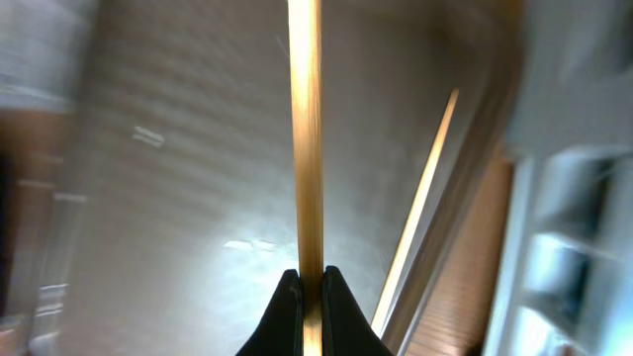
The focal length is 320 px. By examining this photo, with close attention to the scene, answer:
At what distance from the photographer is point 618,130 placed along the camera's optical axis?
119mm

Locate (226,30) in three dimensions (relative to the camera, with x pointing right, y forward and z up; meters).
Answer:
(-0.062, 0.230, 0.105)

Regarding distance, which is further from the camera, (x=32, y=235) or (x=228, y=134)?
(x=32, y=235)

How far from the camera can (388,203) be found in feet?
0.738

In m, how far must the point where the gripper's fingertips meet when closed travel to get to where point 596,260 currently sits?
0.114

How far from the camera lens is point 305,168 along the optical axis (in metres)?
0.077

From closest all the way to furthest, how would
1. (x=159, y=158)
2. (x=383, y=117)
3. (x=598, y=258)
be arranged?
(x=598, y=258) < (x=383, y=117) < (x=159, y=158)

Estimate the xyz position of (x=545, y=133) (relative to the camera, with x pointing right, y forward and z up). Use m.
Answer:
(0.118, 0.162, 0.022)

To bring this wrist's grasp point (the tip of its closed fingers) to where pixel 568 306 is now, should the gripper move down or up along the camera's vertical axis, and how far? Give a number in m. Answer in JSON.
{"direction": "down", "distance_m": 0.024}

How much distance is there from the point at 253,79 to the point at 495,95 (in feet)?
0.536

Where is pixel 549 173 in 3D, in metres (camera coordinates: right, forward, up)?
(0.114, 0.154, 0.001)

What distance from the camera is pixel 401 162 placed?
0.221 meters

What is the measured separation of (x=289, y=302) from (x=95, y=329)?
0.292 meters

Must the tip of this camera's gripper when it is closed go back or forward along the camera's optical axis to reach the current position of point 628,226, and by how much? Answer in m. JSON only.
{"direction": "forward", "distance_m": 0.023}

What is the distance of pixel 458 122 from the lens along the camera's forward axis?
0.697ft

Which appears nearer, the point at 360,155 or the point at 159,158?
the point at 360,155

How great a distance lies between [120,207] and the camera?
258mm

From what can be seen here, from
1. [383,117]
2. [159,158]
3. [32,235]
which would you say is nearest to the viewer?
[383,117]

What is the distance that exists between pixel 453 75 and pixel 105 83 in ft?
0.846

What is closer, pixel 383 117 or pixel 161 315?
pixel 383 117

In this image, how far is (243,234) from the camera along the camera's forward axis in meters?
0.244

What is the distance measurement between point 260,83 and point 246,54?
0.075ft

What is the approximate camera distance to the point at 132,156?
0.252 meters

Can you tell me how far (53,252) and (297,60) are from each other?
1.025ft

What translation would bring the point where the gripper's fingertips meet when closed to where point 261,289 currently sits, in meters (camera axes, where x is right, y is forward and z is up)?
(-0.040, 0.152, -0.052)

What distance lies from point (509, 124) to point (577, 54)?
0.057 meters

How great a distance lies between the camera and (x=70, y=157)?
261 millimetres
